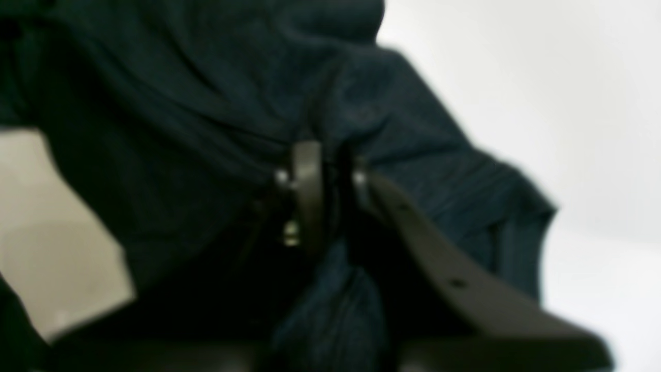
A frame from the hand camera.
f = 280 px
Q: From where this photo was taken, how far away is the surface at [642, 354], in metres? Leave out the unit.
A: 0.145
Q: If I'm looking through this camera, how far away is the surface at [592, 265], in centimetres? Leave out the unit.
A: 14.5
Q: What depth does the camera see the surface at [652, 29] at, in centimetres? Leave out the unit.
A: 15.4
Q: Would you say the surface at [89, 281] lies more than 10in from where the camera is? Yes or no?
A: no
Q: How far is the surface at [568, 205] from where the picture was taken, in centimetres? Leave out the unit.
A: 14.5
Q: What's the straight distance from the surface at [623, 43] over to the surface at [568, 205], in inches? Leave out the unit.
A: 3.8
